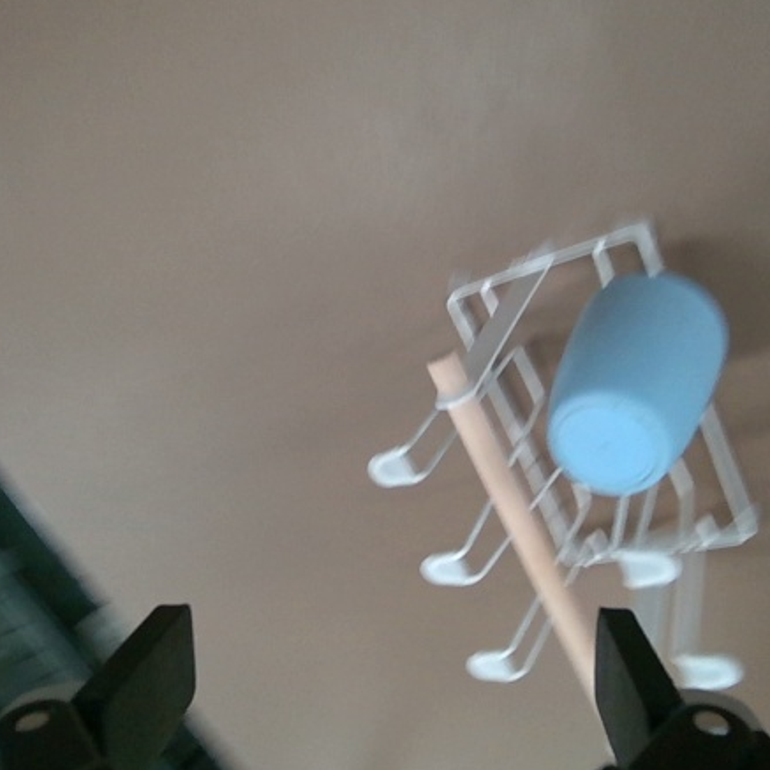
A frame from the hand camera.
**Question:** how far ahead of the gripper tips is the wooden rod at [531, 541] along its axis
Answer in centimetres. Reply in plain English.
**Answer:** The wooden rod at [531, 541] lies ahead of the gripper tips, along the gripper axis, by 14.6 centimetres.

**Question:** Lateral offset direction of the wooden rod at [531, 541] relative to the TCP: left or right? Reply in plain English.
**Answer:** With the gripper as reference, the wooden rod at [531, 541] sits to the right.

